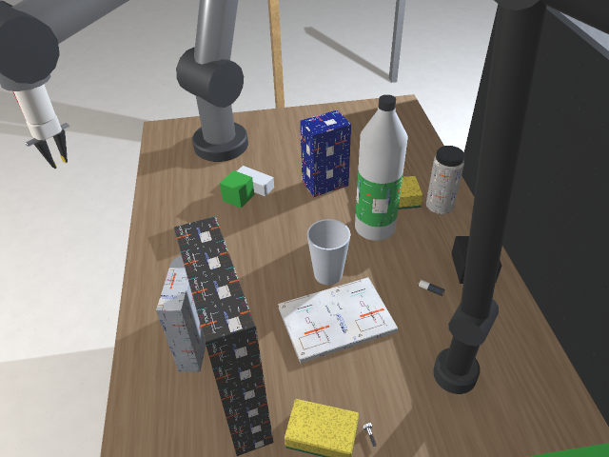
Looking at the block located at 237,188 and the surface at 276,84, the camera sits closer to the block located at 237,188.
Looking at the box located at 181,322 and the bottle located at 380,172, the camera sits closer to the box.
Looking at the surface at 455,288 and the surface at 39,2, the camera sits closer to the surface at 39,2.
Looking at the surface at 307,334 and the surface at 186,327, the camera sits closer to the surface at 186,327.
Looking at the surface at 307,370 and the surface at 151,263, the camera sits closer to the surface at 307,370.
The camera is separated from the book located at 336,319 by 95.1 cm.
The bottle located at 380,172 and the box located at 181,322 sit about 45.2 cm from each other.
The 3D distance between the block located at 237,188 and the surface at 39,2 comes to 50.1 cm.
